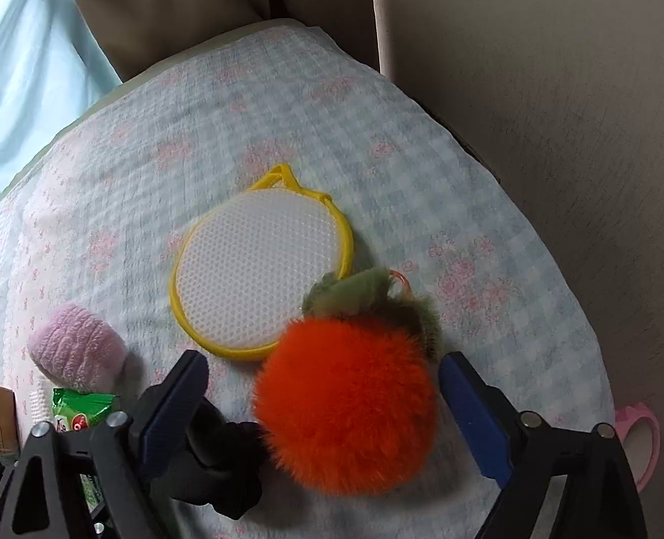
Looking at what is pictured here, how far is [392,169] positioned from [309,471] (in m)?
0.170

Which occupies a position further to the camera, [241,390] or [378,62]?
[378,62]

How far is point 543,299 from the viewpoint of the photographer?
12.8 centimetres

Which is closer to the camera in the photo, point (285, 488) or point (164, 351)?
point (285, 488)

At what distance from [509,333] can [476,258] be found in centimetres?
4.3

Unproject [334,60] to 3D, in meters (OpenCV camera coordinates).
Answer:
(0.004, -0.213, 0.260)

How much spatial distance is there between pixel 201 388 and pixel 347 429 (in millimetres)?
55

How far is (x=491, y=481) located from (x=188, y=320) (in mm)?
170

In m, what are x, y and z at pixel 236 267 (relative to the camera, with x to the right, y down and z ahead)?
(-0.049, -0.001, 0.153)

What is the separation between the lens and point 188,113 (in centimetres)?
26.9

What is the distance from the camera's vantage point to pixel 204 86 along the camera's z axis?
29.3 cm

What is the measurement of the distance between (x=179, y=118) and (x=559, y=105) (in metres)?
0.398

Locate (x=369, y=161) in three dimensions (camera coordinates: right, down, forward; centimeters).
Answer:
(2.5, -7.1, 19.2)

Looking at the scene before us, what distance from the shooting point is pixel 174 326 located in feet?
0.545

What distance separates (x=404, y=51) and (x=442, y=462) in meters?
0.576

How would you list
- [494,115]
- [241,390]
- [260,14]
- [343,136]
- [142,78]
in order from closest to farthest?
1. [241,390]
2. [343,136]
3. [494,115]
4. [142,78]
5. [260,14]

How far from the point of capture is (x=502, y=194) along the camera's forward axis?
155 millimetres

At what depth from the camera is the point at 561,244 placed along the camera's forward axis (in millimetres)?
290

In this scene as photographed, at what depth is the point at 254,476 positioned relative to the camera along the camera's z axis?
0.108 metres

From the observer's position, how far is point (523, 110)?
264 millimetres

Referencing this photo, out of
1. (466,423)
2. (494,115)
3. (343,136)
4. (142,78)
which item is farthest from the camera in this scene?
(142,78)

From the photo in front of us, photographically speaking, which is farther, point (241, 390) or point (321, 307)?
point (241, 390)

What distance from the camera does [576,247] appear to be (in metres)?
0.264
